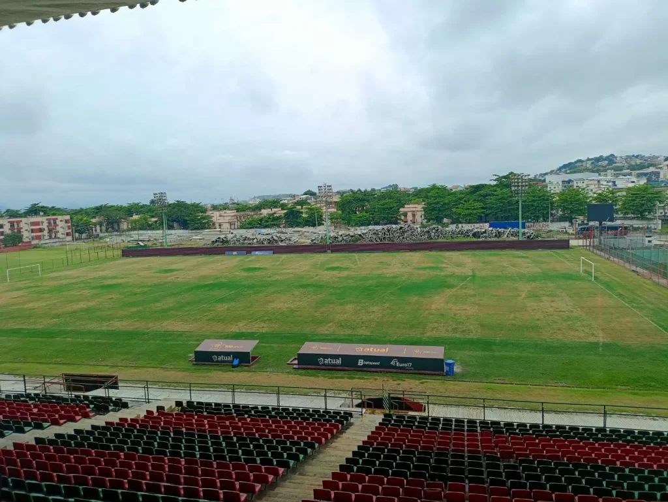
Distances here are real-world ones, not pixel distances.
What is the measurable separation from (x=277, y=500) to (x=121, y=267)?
2420 inches

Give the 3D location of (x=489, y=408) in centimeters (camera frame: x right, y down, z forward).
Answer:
(588, 595, 1858)

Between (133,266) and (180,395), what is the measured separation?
48.8 m

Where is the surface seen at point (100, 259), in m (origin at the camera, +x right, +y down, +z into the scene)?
(-35.82, 1.30, 75.25)

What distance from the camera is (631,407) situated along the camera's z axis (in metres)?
18.1

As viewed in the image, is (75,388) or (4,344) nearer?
(75,388)

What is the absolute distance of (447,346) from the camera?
26719 millimetres

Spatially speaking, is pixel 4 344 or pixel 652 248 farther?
pixel 652 248

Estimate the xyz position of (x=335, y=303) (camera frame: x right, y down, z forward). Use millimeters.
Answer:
(124, 4034, 37500)

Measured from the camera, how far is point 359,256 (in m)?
66.1

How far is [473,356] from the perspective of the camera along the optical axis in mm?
24922

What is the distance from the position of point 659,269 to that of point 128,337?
42.2 metres

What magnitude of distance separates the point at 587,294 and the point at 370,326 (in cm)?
1798

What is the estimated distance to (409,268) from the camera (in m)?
53.1

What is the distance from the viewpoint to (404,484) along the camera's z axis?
9641 millimetres

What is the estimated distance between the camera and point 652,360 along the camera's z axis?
23.2 m

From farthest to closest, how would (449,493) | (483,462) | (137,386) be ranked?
(137,386)
(483,462)
(449,493)

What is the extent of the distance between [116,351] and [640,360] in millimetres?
27471

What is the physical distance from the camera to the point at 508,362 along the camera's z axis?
23.8 metres

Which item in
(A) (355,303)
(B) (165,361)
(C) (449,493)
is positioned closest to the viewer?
(C) (449,493)

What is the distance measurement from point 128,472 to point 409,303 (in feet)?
93.4

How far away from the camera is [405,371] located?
76.9 feet

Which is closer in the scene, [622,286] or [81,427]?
[81,427]
